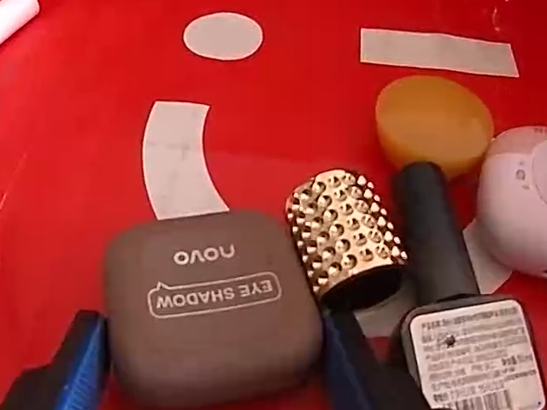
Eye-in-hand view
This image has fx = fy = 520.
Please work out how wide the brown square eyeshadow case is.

4.5 centimeters

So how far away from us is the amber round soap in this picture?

14.7 centimeters

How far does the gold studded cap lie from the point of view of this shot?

11.9 centimeters

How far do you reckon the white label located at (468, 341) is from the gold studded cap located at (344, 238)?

3.8 centimeters

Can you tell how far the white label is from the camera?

10.3 centimeters

